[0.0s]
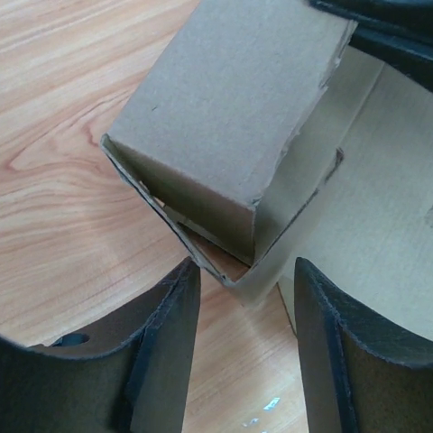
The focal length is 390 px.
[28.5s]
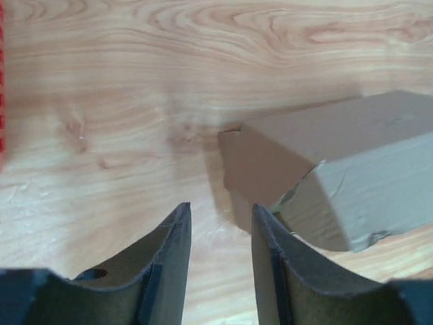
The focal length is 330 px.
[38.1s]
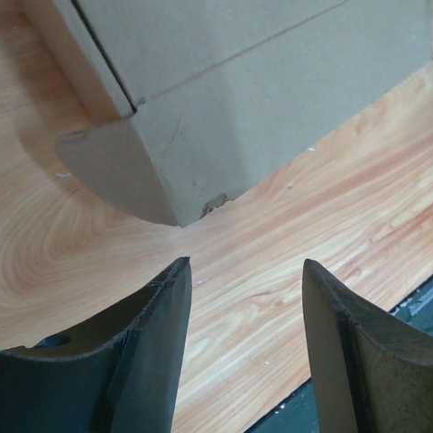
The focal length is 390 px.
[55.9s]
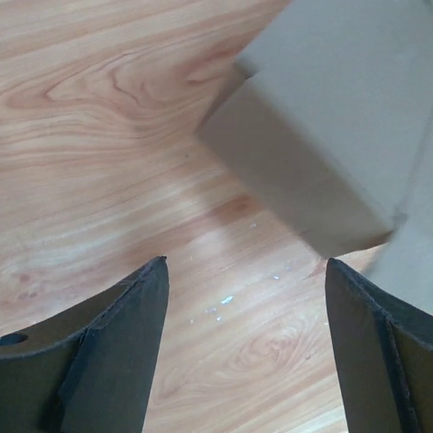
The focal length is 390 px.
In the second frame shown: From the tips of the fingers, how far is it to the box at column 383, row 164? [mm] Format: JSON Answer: {"estimate_mm": 104}
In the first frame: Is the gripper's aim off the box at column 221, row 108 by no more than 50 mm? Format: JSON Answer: {"estimate": false}
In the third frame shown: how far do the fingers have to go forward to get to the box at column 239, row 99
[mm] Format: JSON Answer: {"estimate_mm": 48}
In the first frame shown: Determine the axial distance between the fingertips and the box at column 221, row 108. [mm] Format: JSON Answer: {"estimate_mm": 12}
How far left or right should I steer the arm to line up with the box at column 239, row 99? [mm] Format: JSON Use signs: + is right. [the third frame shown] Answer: {"right_mm": -3}
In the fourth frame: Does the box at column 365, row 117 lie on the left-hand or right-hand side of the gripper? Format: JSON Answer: {"estimate": "right"}
